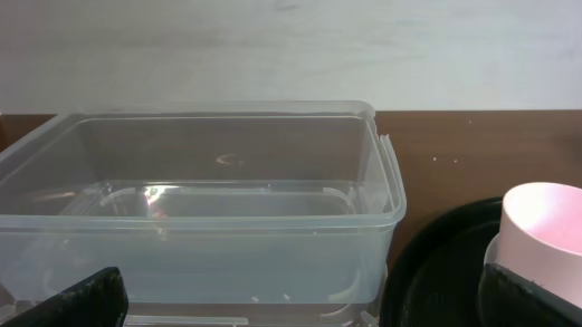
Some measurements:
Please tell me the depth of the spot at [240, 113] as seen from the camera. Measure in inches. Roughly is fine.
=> 15 inches
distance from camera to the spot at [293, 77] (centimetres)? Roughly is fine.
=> 60 centimetres
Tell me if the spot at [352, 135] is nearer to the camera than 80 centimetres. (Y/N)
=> Y
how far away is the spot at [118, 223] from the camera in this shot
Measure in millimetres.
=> 240 millimetres
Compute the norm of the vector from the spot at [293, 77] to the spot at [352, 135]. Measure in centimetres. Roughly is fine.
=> 26 centimetres
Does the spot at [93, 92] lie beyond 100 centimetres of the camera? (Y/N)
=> N
